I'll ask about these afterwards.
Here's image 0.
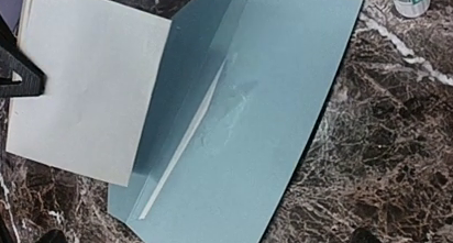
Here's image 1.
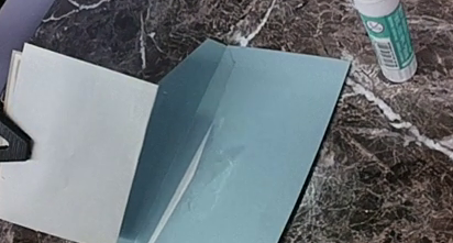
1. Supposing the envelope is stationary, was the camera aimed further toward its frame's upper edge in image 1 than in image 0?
Yes
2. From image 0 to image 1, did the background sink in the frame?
Yes
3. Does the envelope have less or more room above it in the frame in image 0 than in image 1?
Less
